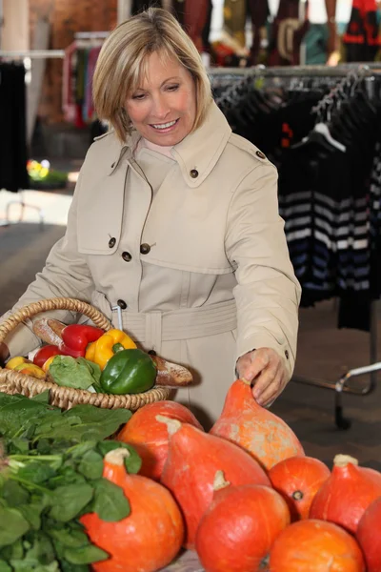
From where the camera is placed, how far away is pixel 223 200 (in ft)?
6.72

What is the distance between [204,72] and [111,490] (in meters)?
1.16

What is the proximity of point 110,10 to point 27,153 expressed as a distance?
833 cm

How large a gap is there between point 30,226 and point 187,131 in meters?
7.26

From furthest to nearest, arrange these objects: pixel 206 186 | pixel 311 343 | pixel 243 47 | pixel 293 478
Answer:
pixel 243 47, pixel 311 343, pixel 206 186, pixel 293 478

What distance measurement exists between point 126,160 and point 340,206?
5.98ft

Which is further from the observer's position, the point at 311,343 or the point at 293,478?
the point at 311,343

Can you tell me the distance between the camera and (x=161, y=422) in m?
1.46

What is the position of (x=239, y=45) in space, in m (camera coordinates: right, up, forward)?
(0.48, 2.34, 8.13)

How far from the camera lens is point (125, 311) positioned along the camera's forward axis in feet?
7.19

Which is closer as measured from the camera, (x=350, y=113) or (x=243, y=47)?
(x=350, y=113)

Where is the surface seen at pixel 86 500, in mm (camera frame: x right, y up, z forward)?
(-148, -304, 1184)

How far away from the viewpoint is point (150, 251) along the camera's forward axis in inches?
82.8

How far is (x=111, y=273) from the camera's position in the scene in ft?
7.14

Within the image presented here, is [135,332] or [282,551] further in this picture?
[135,332]

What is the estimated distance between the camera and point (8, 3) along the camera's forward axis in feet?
42.3

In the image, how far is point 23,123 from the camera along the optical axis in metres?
7.13

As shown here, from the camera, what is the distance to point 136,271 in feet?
7.00

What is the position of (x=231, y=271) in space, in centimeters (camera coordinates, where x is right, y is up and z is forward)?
(10, 4, 210)

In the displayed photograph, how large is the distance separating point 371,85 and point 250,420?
10.1 feet

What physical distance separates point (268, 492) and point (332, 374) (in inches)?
154

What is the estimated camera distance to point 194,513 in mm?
1269

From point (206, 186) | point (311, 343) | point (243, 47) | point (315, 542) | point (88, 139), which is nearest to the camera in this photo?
point (315, 542)
